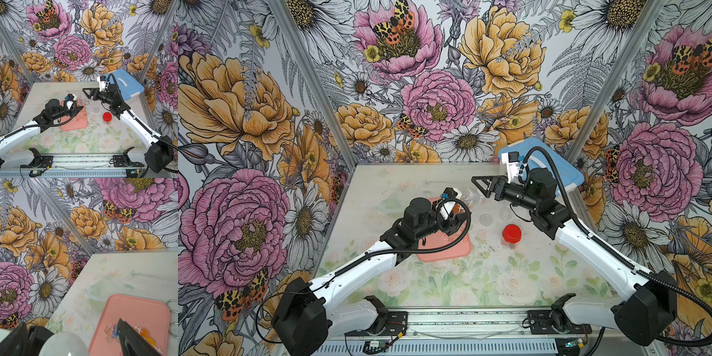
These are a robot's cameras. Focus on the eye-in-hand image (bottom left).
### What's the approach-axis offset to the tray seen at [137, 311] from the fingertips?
8.5 inches.

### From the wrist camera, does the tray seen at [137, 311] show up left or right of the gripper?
Right.

